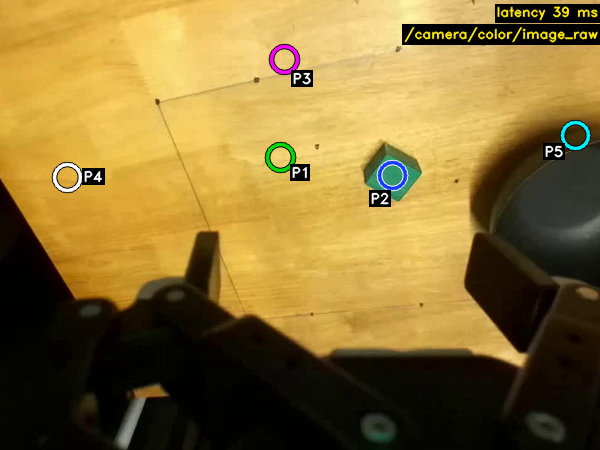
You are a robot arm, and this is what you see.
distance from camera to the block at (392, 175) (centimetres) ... 47.6
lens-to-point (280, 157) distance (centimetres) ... 50.3
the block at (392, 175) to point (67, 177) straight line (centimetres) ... 37.6
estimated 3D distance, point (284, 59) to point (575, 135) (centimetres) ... 28.3
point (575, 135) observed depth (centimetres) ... 44.9
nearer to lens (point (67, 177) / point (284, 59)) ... point (284, 59)
